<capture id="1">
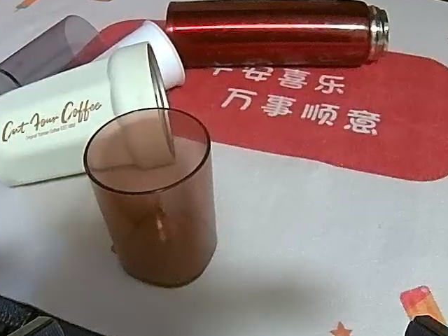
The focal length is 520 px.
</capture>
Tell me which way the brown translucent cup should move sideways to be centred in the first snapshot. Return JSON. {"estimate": "right"}
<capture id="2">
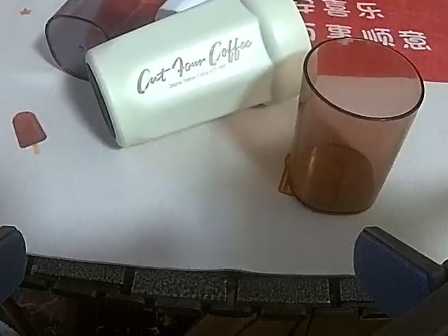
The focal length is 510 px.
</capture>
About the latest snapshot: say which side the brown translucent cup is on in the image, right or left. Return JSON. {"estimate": "right"}
